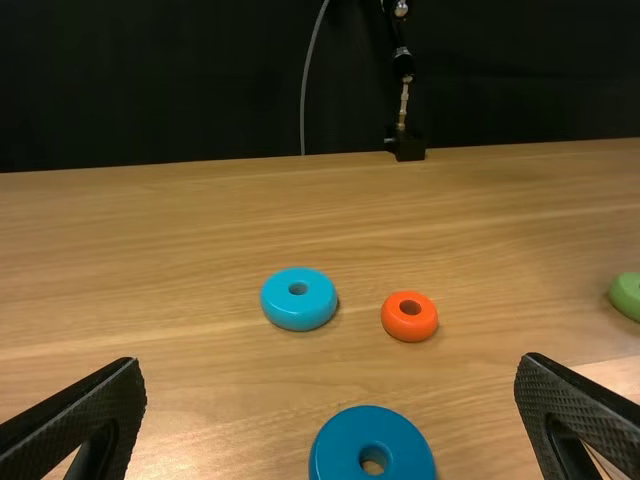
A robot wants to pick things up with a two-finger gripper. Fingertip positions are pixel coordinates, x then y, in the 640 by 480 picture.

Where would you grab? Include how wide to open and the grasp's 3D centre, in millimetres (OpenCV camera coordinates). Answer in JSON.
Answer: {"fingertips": [[248, 306], [349, 303]], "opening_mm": 81, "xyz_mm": [-20, 54, 319]}

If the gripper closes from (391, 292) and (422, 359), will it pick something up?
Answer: Yes

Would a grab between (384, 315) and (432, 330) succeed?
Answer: No

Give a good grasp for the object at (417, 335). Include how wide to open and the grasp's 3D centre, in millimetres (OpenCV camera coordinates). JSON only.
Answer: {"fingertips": [[367, 313], [450, 332]], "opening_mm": 65, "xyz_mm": [66, 66, 304]}

